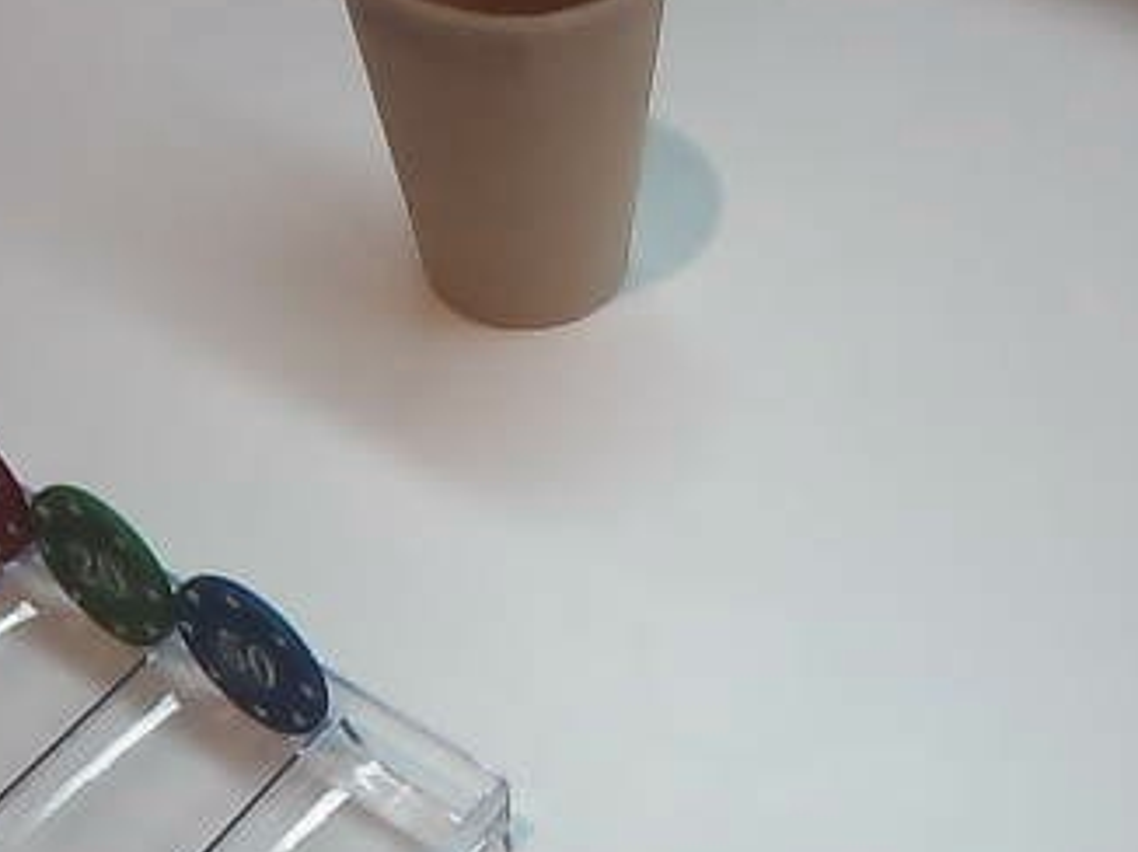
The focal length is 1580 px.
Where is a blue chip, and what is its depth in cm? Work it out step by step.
Position in the image: (242, 640)
Edges: (183, 584), (319, 720)
Apparent size = √((319 - 183)² + (720 - 584)²) = 192 px
Actual size ≈ 3.7 cm
Depth = focal length · actual size / apparent size = 1580 · 3.7 / 192 = 30.4 cm
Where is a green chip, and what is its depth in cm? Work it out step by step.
Position in the image: (102, 563)
Edges: (41, 494), (163, 633)
Apparent size = √((163 - 41)² + (633 - 494)²) = 185 px
Actual size ≈ 3.6 cm
Depth = focal length · actual size / apparent size = 1580 · 3.6 / 185 = 30.7 cm
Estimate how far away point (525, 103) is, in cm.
33.1
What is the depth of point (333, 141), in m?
0.435
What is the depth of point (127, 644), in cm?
33.6
